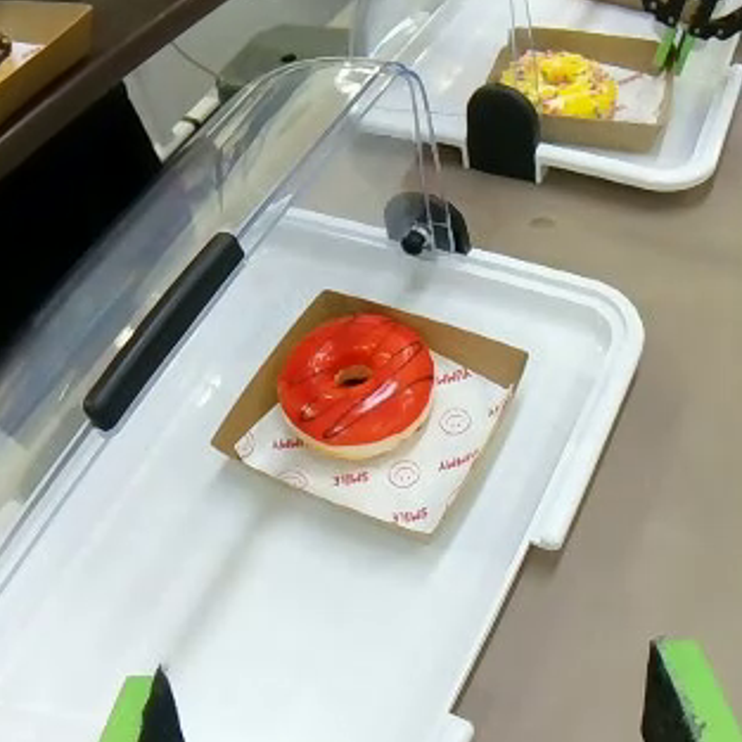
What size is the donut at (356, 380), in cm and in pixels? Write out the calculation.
Actual size ≈ 8.8 cm
Opposite edges: (278, 386), (432, 386)
Size in the image = 432 - 278 = 154 px
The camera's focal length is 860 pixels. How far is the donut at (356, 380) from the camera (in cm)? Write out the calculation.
Distance from the camera = focal length × actual size / size in the image = 860 × 8.8 / 154 = 49.1 cm
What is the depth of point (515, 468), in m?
0.475
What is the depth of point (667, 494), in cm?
46.3
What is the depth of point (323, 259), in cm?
58.0
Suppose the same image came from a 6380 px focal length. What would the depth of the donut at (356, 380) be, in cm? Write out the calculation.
Distance from the camera = focal length × actual size / size in the image = 6380 × 8.8 / 154 = 364.6 cm
